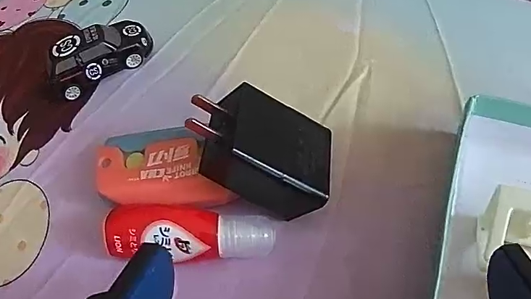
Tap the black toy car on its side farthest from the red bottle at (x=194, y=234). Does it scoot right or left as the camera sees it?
Right

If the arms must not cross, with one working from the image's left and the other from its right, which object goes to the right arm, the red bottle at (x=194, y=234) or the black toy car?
The red bottle

